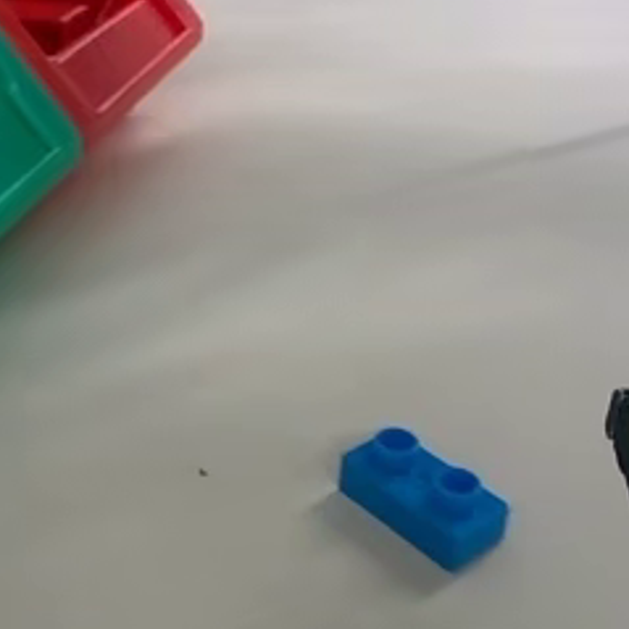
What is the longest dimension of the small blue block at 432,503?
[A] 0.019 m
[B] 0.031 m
B
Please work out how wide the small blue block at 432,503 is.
0.016 m
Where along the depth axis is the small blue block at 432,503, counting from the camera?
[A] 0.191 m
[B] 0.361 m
A
